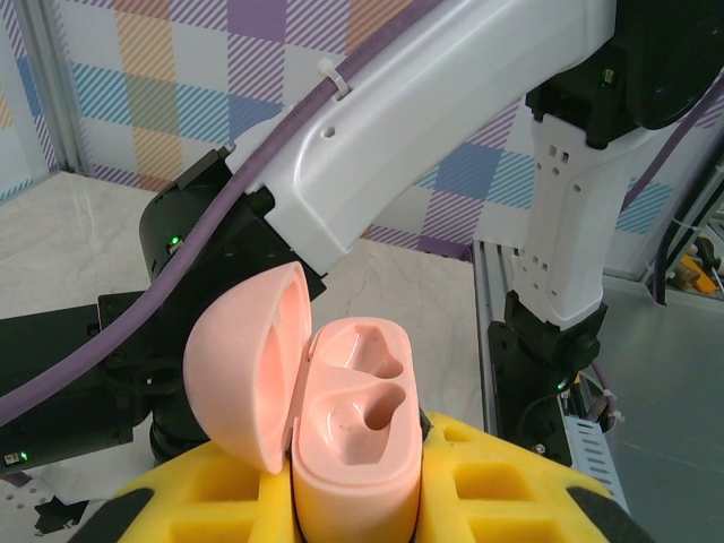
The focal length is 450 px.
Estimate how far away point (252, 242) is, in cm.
17.4
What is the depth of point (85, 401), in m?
0.20
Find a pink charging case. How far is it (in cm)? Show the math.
Position in the image: (353, 436)
Edge pixels: (221, 295), (417, 500)
Size in pixels = √((417 - 221)² + (500 - 295)²) = 284 px
True size ≈ 4.4 cm
Depth = focal length · true size / size in pixels = 450 · 4.4 / 284 = 7.0 cm
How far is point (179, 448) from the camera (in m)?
0.24
